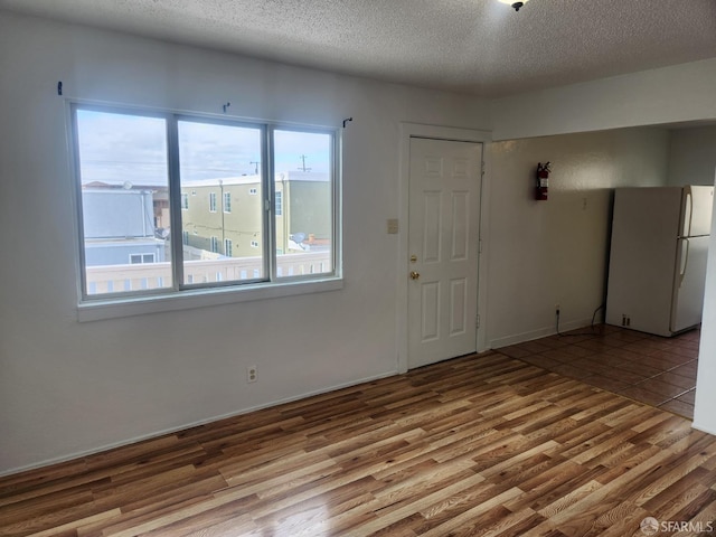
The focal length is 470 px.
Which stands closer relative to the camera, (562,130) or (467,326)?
(562,130)

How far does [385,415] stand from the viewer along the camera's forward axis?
3.25 meters

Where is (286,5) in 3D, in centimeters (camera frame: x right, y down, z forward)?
(-33, -121, 217)

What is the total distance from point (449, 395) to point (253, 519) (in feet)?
6.05

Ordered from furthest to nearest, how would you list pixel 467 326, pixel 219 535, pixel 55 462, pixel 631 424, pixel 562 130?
pixel 467 326 → pixel 562 130 → pixel 631 424 → pixel 55 462 → pixel 219 535

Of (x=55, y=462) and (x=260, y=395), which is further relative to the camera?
(x=260, y=395)

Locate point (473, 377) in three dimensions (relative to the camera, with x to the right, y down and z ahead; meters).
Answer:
(0.97, 0.91, 3.95)

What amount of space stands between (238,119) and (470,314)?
2.70 meters

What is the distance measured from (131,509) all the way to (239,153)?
6.99 ft

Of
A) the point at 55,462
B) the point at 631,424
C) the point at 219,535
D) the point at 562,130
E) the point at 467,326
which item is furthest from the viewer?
the point at 467,326

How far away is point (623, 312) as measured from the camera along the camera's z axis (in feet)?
17.8

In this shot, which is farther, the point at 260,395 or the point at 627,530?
the point at 260,395

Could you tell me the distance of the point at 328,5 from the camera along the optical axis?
2.17 meters

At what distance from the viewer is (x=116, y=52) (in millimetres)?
2590

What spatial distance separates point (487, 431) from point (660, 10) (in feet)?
8.13

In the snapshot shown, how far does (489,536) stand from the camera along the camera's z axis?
2.08 metres

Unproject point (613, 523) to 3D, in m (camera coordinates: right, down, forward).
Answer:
(1.17, 1.16, 2.16)

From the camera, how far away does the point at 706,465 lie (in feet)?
8.61

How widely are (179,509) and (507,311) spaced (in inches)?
137

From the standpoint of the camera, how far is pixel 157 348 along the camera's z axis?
288 centimetres

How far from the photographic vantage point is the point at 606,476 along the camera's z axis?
2.54m

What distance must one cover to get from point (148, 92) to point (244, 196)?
830mm

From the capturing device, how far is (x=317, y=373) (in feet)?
11.7
